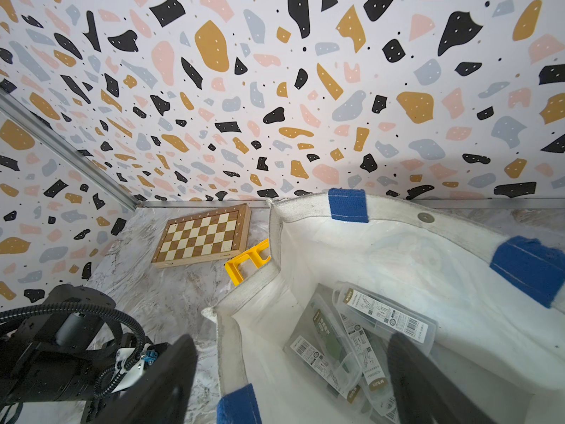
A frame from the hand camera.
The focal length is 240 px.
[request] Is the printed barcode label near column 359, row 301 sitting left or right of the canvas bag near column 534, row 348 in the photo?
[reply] left
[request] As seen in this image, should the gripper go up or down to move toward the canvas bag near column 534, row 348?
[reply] down
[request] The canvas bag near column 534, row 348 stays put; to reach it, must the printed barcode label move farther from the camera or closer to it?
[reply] closer
